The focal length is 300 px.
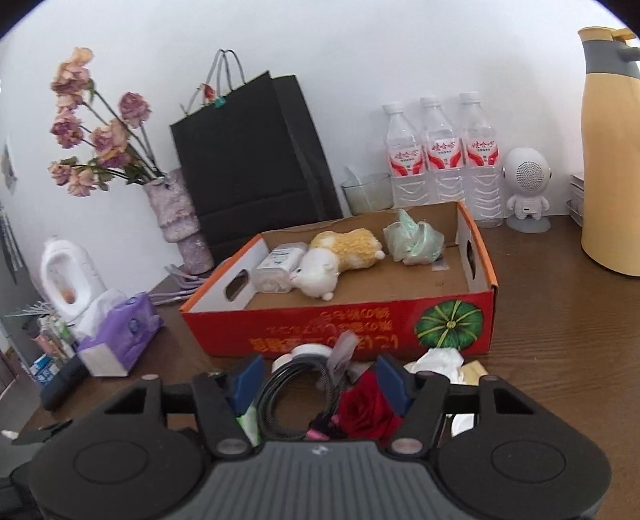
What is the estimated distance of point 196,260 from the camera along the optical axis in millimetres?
619

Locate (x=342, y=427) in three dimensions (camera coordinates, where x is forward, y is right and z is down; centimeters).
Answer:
(18.6, 1.4, 9.4)

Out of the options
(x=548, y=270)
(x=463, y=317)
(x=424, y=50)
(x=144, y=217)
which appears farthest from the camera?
(x=144, y=217)

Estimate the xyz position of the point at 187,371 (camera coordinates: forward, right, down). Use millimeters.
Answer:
(337, -168, 105)

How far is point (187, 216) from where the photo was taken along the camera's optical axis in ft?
1.85

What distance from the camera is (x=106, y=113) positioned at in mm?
565

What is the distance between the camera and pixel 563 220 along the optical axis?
0.38 metres

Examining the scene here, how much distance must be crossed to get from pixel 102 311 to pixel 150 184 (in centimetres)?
28.9

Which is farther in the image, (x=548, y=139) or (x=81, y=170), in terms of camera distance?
(x=81, y=170)

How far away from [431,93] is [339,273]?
0.34 meters

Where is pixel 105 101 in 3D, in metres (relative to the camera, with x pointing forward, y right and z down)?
(0.545, -0.609, -0.527)

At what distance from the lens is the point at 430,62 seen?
0.35 m

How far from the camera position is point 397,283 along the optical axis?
370 millimetres

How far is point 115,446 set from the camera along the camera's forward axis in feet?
0.15

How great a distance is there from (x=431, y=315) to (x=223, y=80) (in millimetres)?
565

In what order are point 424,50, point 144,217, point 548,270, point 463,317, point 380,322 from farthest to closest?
1. point 144,217
2. point 424,50
3. point 548,270
4. point 380,322
5. point 463,317

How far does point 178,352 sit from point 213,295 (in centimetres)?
10.4

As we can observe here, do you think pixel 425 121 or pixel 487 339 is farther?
pixel 425 121

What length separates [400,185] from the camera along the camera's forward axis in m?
0.45

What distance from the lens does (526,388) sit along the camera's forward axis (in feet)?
0.62

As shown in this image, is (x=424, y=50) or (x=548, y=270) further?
(x=424, y=50)

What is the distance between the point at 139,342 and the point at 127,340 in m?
0.03

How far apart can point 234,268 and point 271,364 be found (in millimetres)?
173
